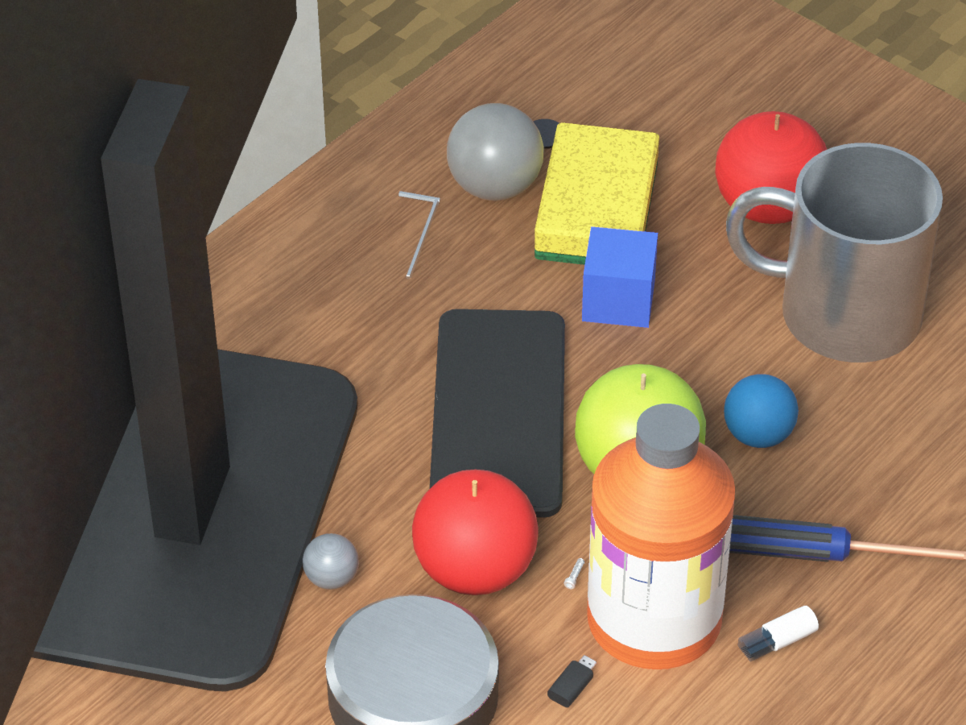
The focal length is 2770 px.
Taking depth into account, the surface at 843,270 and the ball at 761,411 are 0.09 m apart.
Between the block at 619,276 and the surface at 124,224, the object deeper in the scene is the block at 619,276.
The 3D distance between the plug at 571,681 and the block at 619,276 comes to 0.26 m.
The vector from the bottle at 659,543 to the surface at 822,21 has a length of 1.78 m.
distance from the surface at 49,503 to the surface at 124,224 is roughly 0.13 m
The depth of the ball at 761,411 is 1.47 m.
